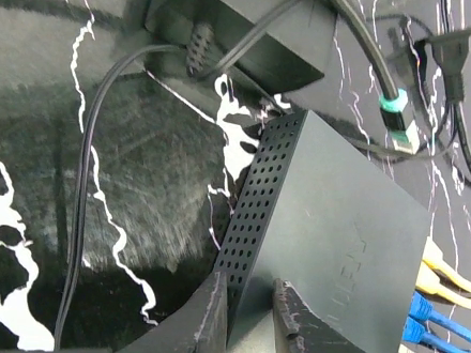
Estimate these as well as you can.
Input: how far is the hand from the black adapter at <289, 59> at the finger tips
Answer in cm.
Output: It measures 8.1 centimetres.
